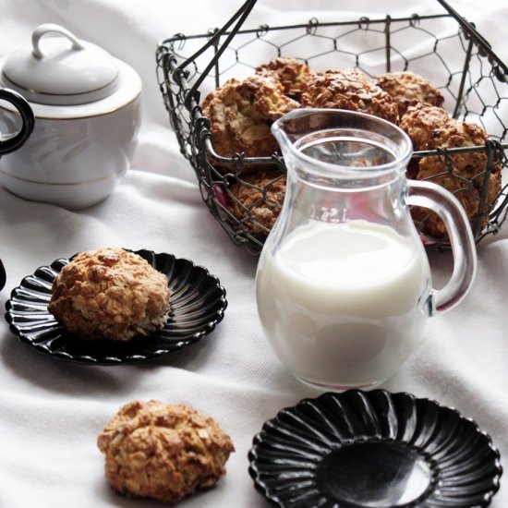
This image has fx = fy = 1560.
(1) Could you tell me how far apart the white milk seen at (343,301) and the lid knob seen at (51,30) really are? No need to be exact.
Solution: 32 centimeters.
(2) Which is farther out, the lid knob seen at (51,30) or the white milk seen at (343,301)?
Solution: The lid knob.
(3) What's the depth of the black scalloped plate seen at (174,335) in this frame? No need to be exact.
Solution: 91 centimeters.
(4) If you stretched a string from the pitcher handle seen at (456,240) straight to the glass pitcher seen at (353,250), how long would it be? No need to be exact.
Solution: 6 centimeters.
(5) How far are the black scalloped plate seen at (174,335) and the spot at (409,264) from each other? No need to be exact.
Solution: 16 centimeters.
